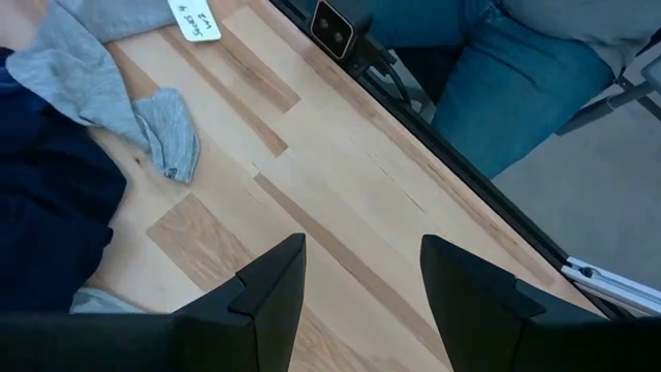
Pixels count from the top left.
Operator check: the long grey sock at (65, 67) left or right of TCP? The lateral correction needed for the long grey sock at (65, 67) is to the left.
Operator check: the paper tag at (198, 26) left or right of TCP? The lateral correction needed for the paper tag at (198, 26) is to the left.
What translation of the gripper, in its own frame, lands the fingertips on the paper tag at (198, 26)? The hand-frame displacement from the fingertips to the paper tag at (198, 26) is 13.6 cm left, 9.2 cm up and 24.3 cm forward.
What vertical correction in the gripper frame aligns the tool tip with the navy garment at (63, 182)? The up/down offset of the navy garment at (63, 182) from the tool axis, in gripper coordinates, is 2.0 cm down.
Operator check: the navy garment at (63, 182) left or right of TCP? The lateral correction needed for the navy garment at (63, 182) is to the left.
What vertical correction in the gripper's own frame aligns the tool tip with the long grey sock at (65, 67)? In the end effector's frame, the vertical correction needed to align with the long grey sock at (65, 67) is 5.6 cm up.
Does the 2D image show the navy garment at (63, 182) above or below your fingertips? In the 2D image, the navy garment at (63, 182) is above the fingertips.
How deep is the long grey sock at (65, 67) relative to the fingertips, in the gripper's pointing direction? The approach-axis offset between the TCP and the long grey sock at (65, 67) is 17.8 cm.
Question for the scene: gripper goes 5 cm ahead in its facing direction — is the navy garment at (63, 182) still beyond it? yes
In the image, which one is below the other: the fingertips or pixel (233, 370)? Pixel (233, 370) appears below the fingertips in the image.
